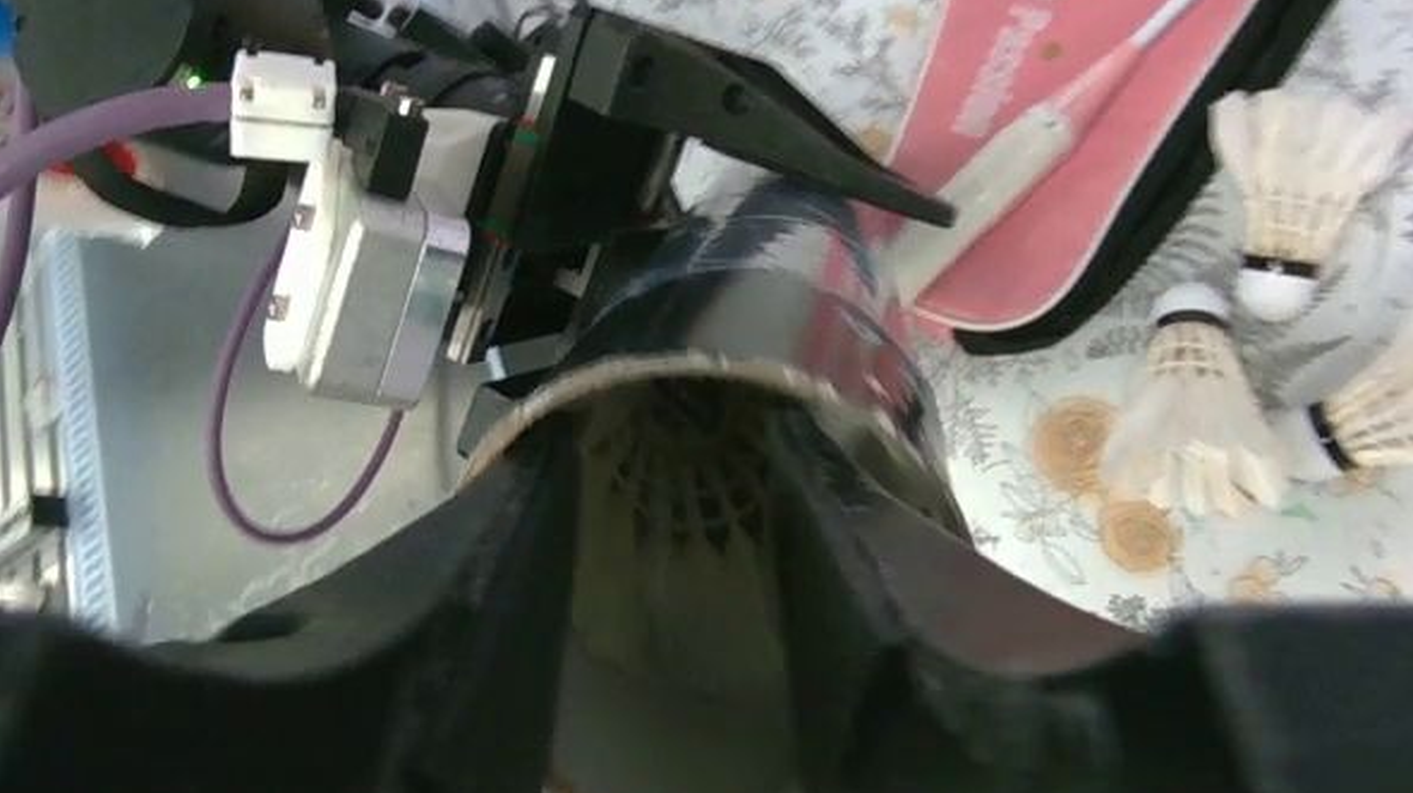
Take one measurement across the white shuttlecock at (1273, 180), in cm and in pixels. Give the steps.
Real size ≈ 5.4 cm
Edge pixels: (1211, 143), (1345, 224)
Size in the image = √((1345 - 1211)² + (224 - 143)²) = 157 px
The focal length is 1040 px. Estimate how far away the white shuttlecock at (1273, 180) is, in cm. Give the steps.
Depth = focal length × real size / size in the image = 1040 × 5.4 / 157 = 35.8 cm
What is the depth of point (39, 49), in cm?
24.4
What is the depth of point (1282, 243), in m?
0.381
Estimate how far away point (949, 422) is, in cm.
45.3
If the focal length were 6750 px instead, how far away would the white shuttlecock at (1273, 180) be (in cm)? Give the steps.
Depth = focal length × real size / size in the image = 6750 × 5.4 / 157 = 232.2 cm
